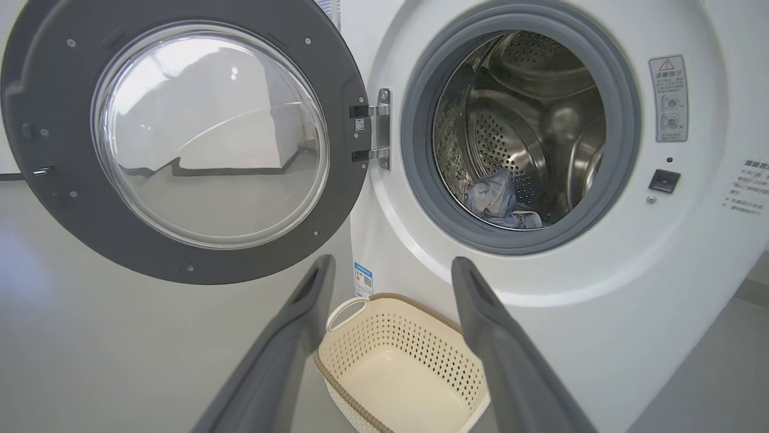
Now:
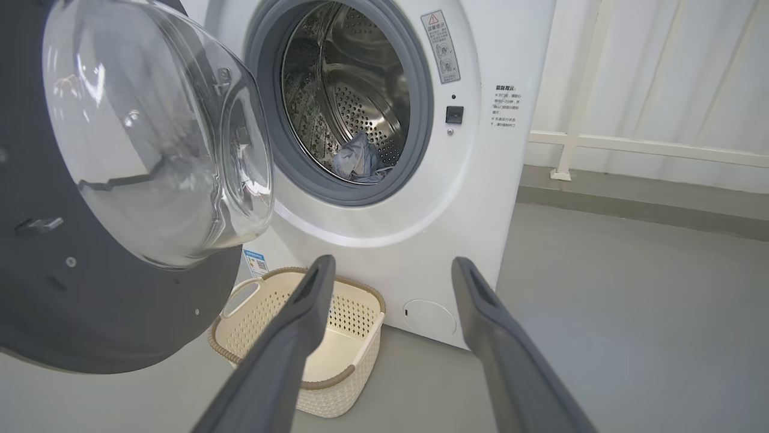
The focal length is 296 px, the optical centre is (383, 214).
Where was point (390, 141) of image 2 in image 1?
[526, 178]
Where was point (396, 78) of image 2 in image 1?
[553, 113]
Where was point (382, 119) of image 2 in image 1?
[523, 153]
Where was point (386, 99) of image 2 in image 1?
[536, 133]
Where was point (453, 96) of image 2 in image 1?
[669, 159]
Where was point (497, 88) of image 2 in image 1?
[747, 163]
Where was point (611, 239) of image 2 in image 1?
out of view
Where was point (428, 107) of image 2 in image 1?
[627, 165]
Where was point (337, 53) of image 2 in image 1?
[490, 80]
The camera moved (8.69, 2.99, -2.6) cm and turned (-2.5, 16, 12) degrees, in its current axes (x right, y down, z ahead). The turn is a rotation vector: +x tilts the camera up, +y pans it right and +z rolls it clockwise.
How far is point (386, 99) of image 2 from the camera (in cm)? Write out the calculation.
Match in image 1: (536, 133)
Lens distortion: small
Corrected for the turn = (536, 133) rotated by (2.5, -16, -12) degrees = (425, 107)
Parallax in x = 425 − 386 = 39 px
Pixels from centre = 425 − 383 = 42 px
Depth = (focal length × move right − pixels from centre × move ahead) / parallax = (296 × 8.69 − 42 × (-2.6)) / 39 = (2572.24 − (-109.2)) / 39 = 2681.44 / 39 = 68.8 cm
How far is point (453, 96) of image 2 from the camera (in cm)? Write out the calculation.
Match in image 1: (669, 159)
Lens distortion: too large to triangulate
Estimated depth ≈ 35.8 cm
